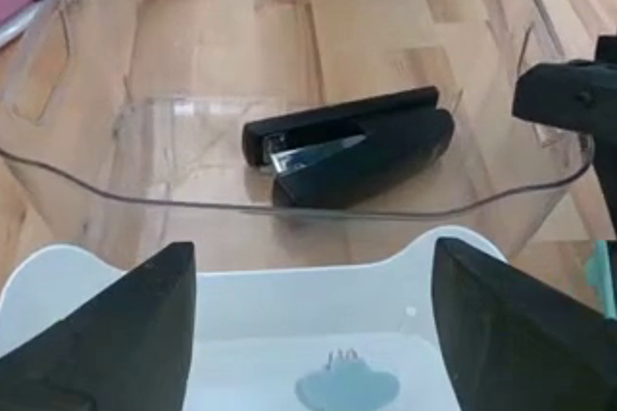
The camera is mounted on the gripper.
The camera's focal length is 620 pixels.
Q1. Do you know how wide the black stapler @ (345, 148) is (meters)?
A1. My estimate is 0.058 meters.

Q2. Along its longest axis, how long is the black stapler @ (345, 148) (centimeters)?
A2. Around 10.7 centimeters, longest side.

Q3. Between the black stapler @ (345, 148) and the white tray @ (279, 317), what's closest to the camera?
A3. Pretty sure it's the white tray.

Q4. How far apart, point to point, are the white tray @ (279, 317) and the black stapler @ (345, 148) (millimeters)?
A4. About 111 millimeters apart.

